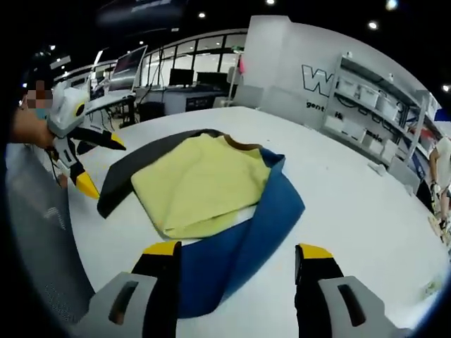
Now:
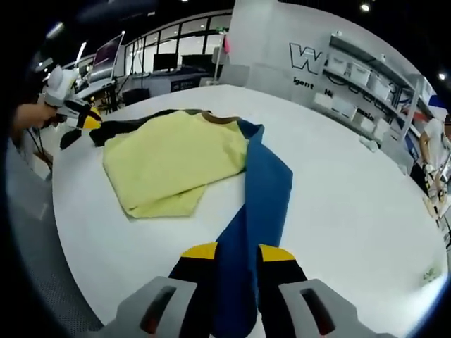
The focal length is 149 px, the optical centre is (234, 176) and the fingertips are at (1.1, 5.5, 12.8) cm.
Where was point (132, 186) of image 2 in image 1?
[167, 210]
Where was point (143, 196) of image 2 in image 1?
[179, 219]
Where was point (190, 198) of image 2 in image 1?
[223, 221]
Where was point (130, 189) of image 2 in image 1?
[165, 212]
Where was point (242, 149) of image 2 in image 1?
[264, 177]
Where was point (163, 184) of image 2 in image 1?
[198, 208]
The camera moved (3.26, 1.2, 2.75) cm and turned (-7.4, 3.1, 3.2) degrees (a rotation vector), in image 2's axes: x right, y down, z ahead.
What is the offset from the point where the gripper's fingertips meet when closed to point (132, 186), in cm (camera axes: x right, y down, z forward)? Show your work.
Same point in image 1: (167, 210)
Lens distortion: too large to triangulate
Estimated depth: about 17.3 cm
Right of the camera: about -14.1 cm
Down from the camera: about 1.5 cm
Offset = (right, down, depth) - fingertips = (-14.1, 1.5, 17.3) - (1.1, 5.5, 12.8) = (-15.2, -4.0, 4.5) cm
Between the fingers? no
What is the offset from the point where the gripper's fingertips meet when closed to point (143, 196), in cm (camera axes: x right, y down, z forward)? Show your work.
Same point in image 1: (179, 219)
Lens distortion: too large to triangulate
Estimated depth: about 16.3 cm
Right of the camera: about -11.5 cm
Down from the camera: about 2.6 cm
Offset = (right, down, depth) - fingertips = (-11.5, 2.6, 16.3) - (1.1, 5.5, 12.8) = (-12.6, -2.9, 3.5) cm
Between the fingers? no
